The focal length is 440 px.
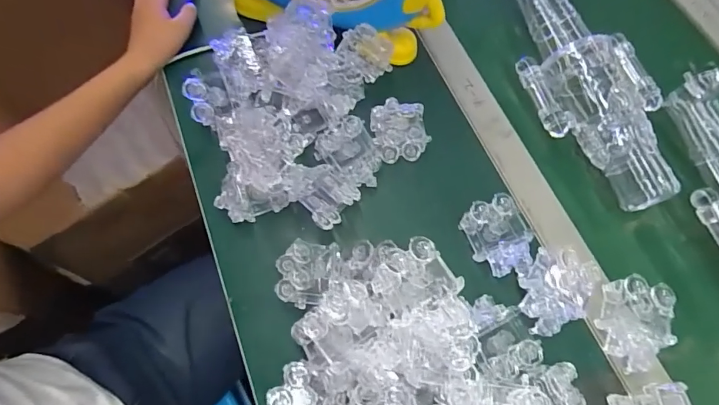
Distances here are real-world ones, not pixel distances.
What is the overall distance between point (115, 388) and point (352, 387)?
0.304m

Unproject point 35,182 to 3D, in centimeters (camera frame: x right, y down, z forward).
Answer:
(-34.2, -2.1, 46.7)

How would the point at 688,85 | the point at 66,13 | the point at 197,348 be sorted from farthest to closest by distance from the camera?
the point at 66,13
the point at 197,348
the point at 688,85

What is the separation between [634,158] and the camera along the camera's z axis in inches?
16.92

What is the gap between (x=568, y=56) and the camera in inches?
18.29

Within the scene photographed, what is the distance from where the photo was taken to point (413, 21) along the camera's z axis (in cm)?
47.5

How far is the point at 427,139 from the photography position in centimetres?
45.6

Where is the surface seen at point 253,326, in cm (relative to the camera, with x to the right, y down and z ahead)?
(-9.6, 11.2, 40.1)

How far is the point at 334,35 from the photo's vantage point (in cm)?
48.6

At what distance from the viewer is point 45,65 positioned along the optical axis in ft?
3.959

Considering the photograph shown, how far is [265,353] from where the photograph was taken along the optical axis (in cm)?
38.7

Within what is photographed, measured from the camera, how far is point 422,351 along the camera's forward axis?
33.6 cm

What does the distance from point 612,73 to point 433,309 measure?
31.3 centimetres

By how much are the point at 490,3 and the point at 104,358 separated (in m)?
0.645

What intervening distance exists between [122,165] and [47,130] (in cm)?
65.3

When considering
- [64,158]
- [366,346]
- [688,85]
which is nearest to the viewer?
[366,346]

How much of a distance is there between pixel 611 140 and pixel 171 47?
48.9 cm

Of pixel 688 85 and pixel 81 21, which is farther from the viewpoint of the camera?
pixel 81 21

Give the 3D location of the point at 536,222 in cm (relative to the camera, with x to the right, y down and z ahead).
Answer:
(17.9, 2.0, 44.7)

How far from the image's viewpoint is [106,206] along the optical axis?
674 mm

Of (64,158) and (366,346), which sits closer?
(366,346)

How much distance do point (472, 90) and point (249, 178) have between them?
275 millimetres
